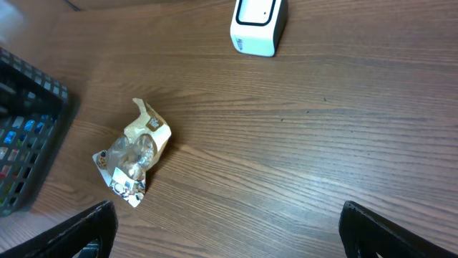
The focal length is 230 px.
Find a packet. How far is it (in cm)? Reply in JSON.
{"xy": [124, 161], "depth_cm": 46.9}
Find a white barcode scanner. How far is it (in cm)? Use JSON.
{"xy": [260, 16], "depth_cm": 42.1}
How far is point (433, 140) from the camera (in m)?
0.325
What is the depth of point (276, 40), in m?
0.449
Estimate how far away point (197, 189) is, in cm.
43.4
